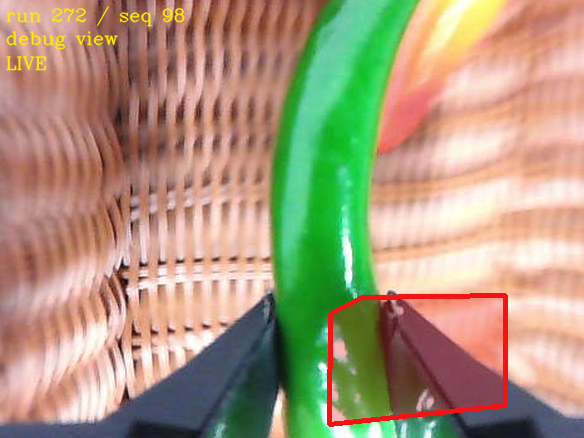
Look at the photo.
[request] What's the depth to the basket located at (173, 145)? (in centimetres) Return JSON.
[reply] {"answer_cm": 18.1}
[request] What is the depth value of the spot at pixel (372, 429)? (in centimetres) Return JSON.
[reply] {"answer_cm": 10.6}
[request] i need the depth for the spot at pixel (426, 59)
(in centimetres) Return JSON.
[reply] {"answer_cm": 14.9}
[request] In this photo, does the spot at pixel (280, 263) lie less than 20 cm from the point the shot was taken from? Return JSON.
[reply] {"answer": true}
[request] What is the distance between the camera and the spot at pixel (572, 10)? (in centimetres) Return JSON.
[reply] {"answer_cm": 17.8}
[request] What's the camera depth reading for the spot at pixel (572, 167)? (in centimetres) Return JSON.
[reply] {"answer_cm": 18.5}
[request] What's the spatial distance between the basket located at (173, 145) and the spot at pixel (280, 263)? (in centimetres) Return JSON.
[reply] {"answer_cm": 8.4}
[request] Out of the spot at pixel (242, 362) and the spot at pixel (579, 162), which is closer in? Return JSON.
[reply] {"answer": "spot at pixel (242, 362)"}
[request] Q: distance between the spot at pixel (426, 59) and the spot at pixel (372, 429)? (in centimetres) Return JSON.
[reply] {"answer_cm": 9.5}
